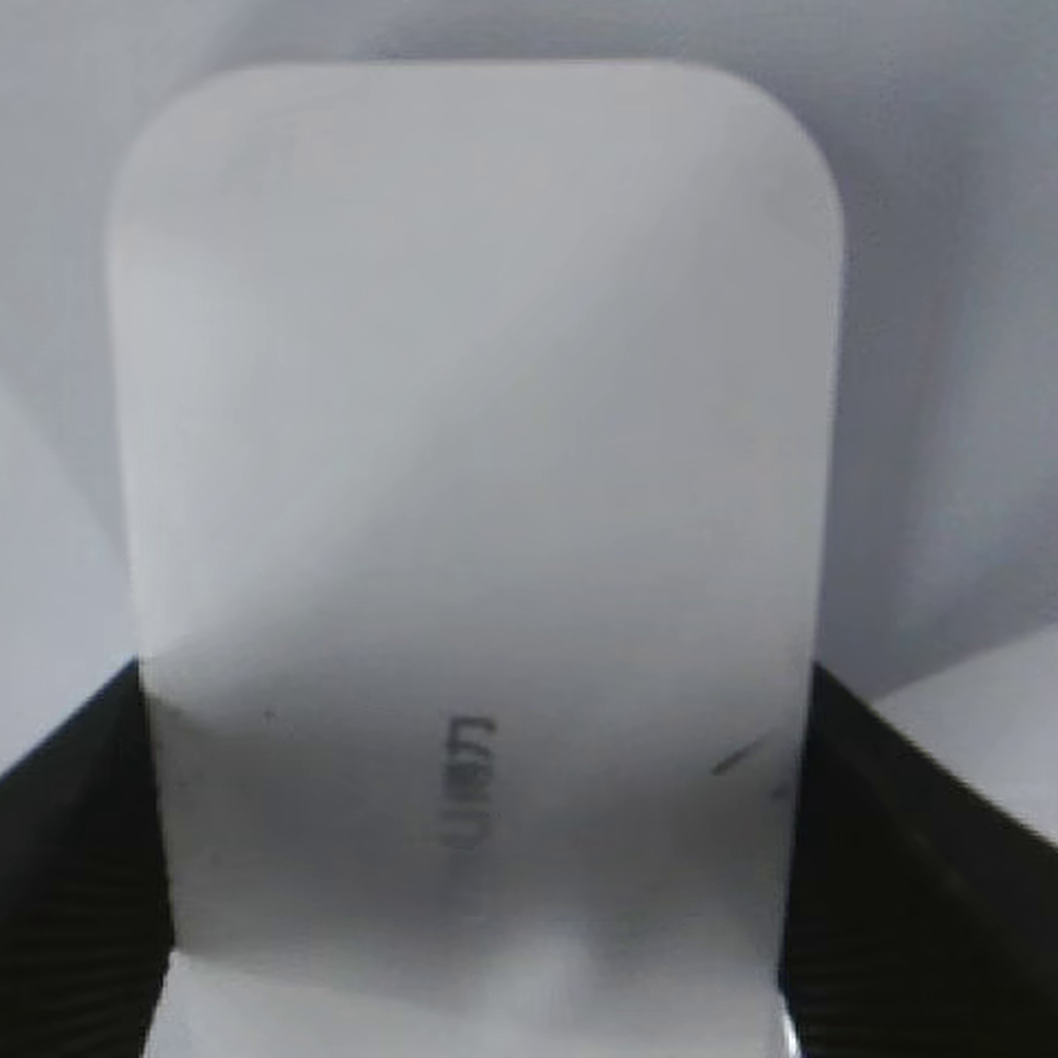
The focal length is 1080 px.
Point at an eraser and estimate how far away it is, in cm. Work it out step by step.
Pixel: (479, 530)
Opposite edges: (131, 559), (818, 559)
Apparent size = 818 - 131 = 687 px
Real size: about 6.1 cm
Depth = focal length * real size / apparent size = 1080 * 6.1 / 687 = 9.6 cm
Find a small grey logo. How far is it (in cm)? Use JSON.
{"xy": [463, 787], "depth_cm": 10.1}
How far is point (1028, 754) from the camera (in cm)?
14.2
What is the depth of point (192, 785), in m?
0.103
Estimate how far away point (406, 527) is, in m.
0.095
